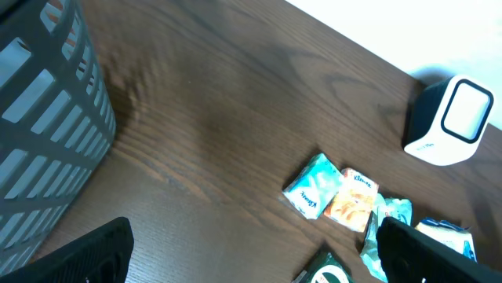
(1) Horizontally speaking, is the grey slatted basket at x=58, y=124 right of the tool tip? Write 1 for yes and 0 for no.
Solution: 0
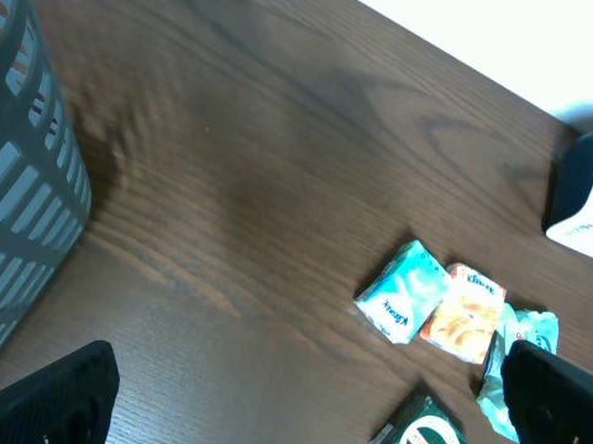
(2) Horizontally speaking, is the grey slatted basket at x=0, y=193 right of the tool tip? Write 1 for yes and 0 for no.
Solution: 0
